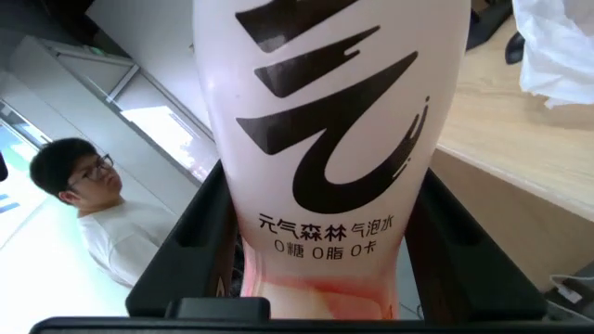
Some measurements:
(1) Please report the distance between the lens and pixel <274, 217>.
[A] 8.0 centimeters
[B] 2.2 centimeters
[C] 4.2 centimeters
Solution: A
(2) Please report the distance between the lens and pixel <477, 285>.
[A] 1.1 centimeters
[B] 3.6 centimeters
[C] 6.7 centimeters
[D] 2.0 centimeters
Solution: C
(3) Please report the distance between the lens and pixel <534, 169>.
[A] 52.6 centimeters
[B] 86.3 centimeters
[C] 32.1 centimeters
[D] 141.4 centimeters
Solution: C
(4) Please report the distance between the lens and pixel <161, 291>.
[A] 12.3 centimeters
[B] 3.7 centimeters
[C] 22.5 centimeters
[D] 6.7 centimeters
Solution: D
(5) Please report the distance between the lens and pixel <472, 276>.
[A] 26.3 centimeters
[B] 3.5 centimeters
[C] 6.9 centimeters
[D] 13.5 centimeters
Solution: C
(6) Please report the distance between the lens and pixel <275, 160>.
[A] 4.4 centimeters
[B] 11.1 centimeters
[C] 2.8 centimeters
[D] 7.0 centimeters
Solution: D
